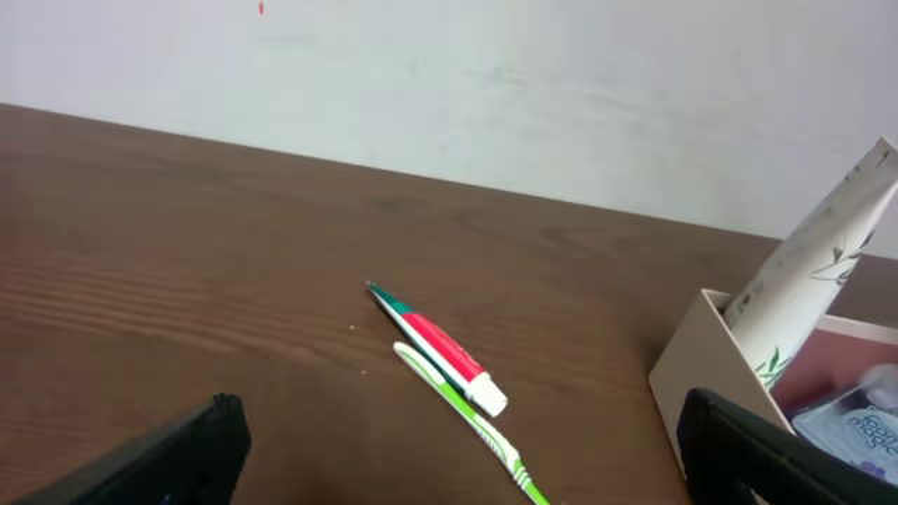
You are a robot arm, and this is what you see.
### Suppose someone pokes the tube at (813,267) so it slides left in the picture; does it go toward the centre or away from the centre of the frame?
Toward the centre

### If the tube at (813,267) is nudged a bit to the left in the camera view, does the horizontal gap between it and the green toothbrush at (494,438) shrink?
Yes

